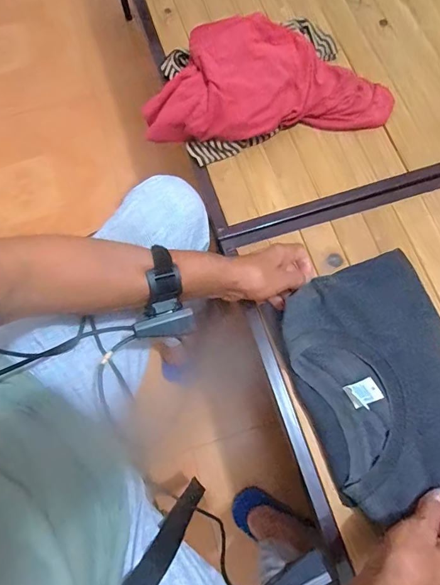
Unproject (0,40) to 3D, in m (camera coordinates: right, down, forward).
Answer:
(-0.685, -0.789, 1.187)

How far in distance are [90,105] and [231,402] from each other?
38.83 inches

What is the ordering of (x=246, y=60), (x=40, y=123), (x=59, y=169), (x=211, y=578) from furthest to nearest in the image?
(x=40, y=123) → (x=59, y=169) → (x=246, y=60) → (x=211, y=578)

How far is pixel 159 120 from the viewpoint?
0.590 metres

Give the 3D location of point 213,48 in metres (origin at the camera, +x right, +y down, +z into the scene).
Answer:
(-0.010, -0.368, 0.575)

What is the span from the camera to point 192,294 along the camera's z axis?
0.444 metres

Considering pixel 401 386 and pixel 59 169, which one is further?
pixel 59 169

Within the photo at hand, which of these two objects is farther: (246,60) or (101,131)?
(101,131)

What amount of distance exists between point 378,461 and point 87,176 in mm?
967

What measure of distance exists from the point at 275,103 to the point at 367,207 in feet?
0.692

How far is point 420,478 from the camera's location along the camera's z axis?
0.457 meters

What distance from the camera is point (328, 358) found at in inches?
19.64

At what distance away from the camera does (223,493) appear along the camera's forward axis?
2.728 ft

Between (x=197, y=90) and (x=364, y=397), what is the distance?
0.490 metres

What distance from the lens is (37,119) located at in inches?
45.44

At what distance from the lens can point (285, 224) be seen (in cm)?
58.2

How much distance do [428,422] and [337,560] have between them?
22.3cm

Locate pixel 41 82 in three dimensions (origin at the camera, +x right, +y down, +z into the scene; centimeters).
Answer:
(-54.3, -63.9, 115.5)

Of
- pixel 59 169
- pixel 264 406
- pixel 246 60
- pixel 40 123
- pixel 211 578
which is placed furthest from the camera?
pixel 40 123

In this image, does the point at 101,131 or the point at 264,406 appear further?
the point at 101,131

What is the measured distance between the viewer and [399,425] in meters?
0.481

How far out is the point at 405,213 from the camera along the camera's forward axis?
0.587 m

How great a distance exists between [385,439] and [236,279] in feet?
0.905
